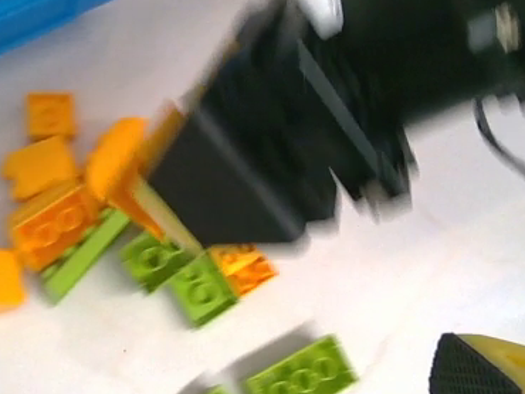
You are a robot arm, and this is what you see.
Reading the picture like a line of English text, which of the studded orange block at (x=50, y=224) or the lime green lego at (x=311, y=376) would you reach last?
Answer:
the lime green lego
Going to the lime green lego at (x=311, y=376) and then back again, does the gripper move rightward first, in the camera's view?
Answer:
yes
If each half of the frame held a separate inventory, which half's inventory, left or right, would be missing the studded orange block at (x=50, y=224)?
Answer:
right
